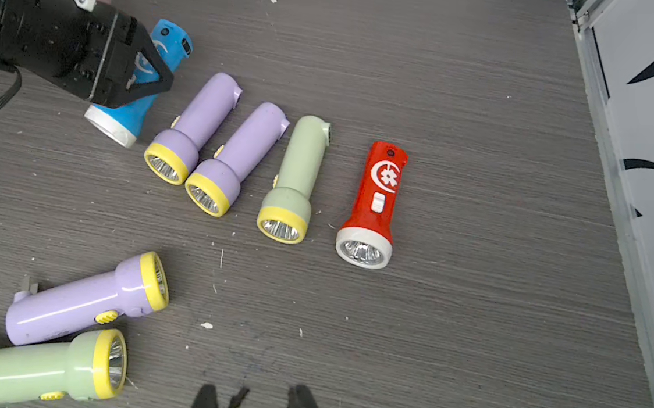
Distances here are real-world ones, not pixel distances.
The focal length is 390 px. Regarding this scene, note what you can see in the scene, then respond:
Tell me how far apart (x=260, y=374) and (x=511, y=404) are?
0.666 feet

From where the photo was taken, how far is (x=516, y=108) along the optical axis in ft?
1.577

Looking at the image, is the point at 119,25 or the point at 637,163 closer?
the point at 119,25

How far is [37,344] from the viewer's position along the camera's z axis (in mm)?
280

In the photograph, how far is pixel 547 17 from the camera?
0.556 m

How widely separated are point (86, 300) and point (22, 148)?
0.189 m

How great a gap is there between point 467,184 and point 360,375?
20.9 cm

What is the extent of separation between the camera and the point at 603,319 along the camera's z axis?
1.304 ft

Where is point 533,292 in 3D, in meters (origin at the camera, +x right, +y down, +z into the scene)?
(0.180, 0.073, 0.394)

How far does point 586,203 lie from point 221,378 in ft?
1.280

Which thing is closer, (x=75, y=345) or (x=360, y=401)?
(x=75, y=345)

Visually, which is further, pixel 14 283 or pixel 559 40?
pixel 559 40

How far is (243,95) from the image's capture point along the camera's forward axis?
0.421 metres

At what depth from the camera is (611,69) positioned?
1.777 ft

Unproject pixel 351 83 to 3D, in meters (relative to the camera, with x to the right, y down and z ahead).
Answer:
(0.024, -0.129, 0.453)

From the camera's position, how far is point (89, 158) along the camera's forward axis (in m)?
0.363

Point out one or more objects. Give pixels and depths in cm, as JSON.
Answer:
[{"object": "loose lilac flashlight", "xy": [86, 302], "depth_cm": 28.2}, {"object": "loose green flashlight", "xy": [33, 374], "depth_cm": 25.8}]

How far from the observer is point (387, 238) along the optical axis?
336mm
